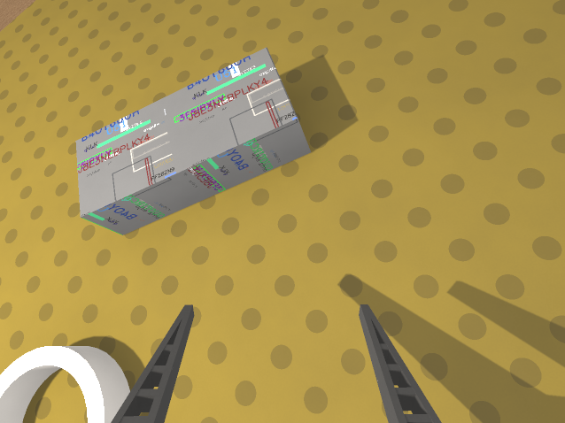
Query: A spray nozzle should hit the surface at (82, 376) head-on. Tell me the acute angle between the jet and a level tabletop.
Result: about 90°
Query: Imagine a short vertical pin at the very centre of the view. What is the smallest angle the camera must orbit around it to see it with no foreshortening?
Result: about 64°
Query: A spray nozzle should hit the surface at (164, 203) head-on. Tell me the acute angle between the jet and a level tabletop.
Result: about 0°
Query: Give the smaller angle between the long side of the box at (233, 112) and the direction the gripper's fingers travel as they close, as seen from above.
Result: about 18°
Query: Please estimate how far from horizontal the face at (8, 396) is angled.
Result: about 89°
